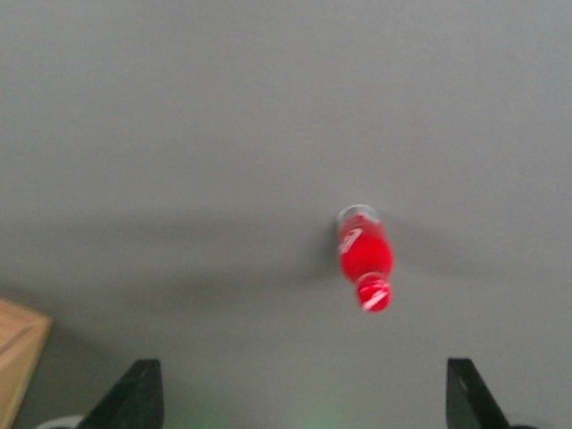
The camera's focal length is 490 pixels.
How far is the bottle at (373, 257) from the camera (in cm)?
44.4
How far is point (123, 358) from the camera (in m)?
0.602
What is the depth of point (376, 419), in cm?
64.2
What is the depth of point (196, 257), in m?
0.571
